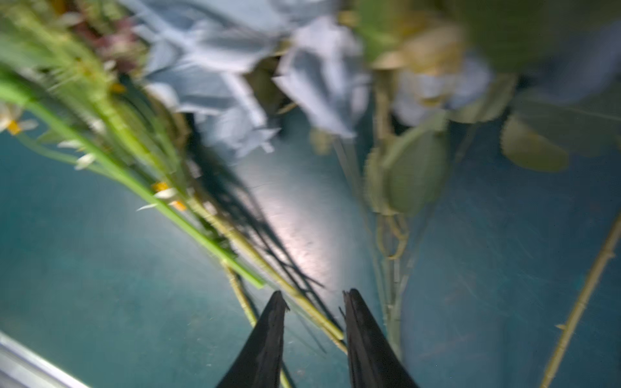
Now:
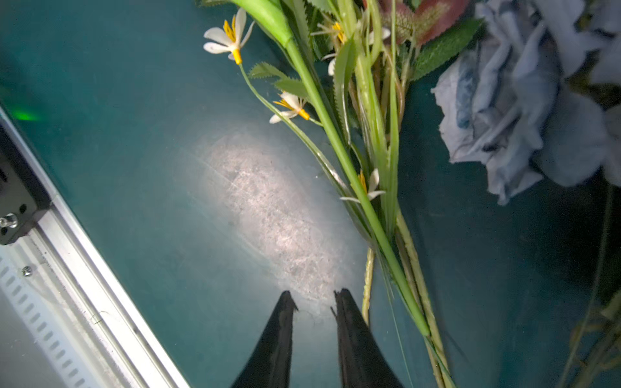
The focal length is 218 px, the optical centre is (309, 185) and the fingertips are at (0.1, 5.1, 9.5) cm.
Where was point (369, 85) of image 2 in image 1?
[117, 109]
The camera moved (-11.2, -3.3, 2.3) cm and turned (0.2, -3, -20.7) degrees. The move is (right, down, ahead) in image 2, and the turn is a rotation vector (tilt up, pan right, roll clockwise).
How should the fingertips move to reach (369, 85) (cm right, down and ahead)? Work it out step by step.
Match in image 1: (117, 109)
Lens distortion: small
Without the rotation = (117, 109) rotated by (-0.2, 3, 20.7) degrees = (173, 54)
Disparity in x = 173 - 369 = -196 px
Pixels from centre = 173 - 309 = -136 px
Depth = (focal length · move right - pixels from centre · move ahead) / disparity = (218 · (-11.2) - (-136) · 2.3) / (-196) = (-2441.6 - (-312.8)) / (-196) = -2128.8 / (-196) = 10.9 cm
Right of the camera ≈ 3.0 cm
Down from the camera ≈ -4.7 cm
Offset = (right, down, depth) - fingertips = (3.0, -4.7, 10.9) - (0.1, 5.1, 9.5) = (2.9, -9.8, 1.4) cm
Would closing now pinch that exact spot? no
